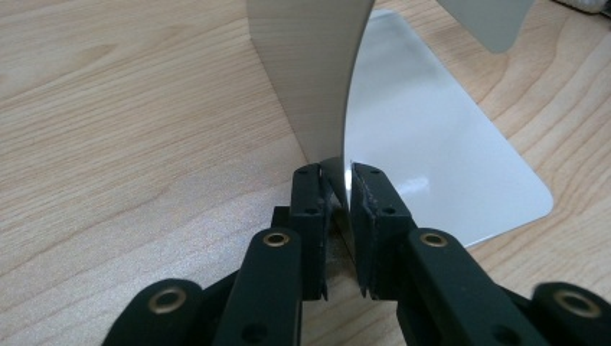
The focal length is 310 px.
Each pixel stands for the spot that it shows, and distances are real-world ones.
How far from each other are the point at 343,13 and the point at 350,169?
0.054 metres

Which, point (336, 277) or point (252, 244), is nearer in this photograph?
point (252, 244)

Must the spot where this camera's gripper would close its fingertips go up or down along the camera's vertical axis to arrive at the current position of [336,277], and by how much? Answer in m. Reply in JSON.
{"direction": "down", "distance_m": 0.028}

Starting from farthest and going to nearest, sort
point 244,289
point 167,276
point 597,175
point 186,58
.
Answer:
point 186,58 → point 597,175 → point 167,276 → point 244,289

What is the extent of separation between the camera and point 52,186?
115mm

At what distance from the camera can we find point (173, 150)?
12.6 cm

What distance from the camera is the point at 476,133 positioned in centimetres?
12.4

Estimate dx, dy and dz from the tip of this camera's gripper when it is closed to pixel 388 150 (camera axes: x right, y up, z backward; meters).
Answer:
(0.021, 0.015, -0.003)

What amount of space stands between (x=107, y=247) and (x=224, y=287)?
63 mm

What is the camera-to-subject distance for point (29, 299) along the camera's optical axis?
0.312 ft

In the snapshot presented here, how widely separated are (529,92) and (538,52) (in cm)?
3.6

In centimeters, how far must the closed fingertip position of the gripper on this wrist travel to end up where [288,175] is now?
2.0

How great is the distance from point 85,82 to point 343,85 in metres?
0.133

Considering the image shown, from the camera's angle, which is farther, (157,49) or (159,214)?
(157,49)

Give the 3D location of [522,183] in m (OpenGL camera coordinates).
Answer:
(0.076, -0.004, -0.108)

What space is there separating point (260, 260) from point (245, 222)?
50 millimetres

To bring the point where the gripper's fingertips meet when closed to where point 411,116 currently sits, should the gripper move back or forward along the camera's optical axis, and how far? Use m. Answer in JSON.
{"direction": "forward", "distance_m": 0.018}

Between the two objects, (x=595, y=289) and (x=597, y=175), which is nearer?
(x=595, y=289)

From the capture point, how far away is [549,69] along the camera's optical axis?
16.1 cm

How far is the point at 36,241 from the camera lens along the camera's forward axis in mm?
104

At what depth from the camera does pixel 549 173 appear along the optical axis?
0.126 meters

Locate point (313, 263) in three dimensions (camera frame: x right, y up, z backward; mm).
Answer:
(2, -22, -75)

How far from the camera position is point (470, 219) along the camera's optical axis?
9.8 centimetres

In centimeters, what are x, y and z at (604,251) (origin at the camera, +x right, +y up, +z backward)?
(10.7, -2.8, -11.0)

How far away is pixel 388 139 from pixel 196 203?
7.6 cm

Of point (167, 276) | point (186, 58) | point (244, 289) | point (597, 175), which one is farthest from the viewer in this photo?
point (186, 58)

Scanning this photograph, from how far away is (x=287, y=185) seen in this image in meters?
0.120
